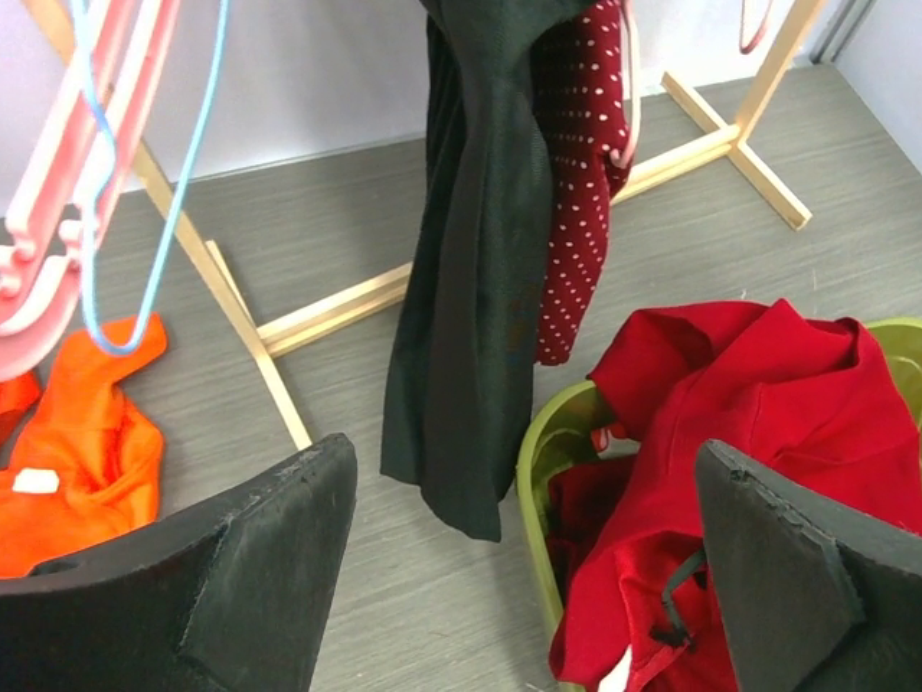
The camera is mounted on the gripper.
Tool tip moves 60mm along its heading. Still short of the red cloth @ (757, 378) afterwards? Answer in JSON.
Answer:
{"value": true}
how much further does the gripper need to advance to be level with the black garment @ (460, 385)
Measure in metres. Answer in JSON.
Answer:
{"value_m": 0.101}
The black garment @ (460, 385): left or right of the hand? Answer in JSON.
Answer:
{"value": "left"}
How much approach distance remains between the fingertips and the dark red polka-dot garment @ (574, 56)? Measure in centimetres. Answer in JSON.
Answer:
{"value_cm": 24.0}
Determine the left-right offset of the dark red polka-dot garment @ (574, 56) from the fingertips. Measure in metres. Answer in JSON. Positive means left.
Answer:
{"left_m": -0.023}
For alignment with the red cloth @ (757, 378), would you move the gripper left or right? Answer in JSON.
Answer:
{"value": "right"}
